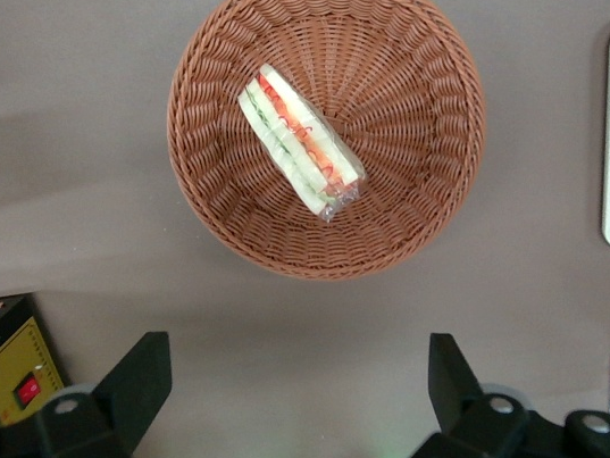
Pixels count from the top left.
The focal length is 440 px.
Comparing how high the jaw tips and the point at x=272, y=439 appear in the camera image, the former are higher.
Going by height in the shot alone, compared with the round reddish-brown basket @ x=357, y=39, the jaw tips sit lower.
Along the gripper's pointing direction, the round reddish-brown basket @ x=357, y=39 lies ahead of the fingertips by 11.2 inches.
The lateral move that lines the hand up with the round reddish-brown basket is 1.3 inches right.
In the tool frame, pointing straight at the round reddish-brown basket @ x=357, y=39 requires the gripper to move up.
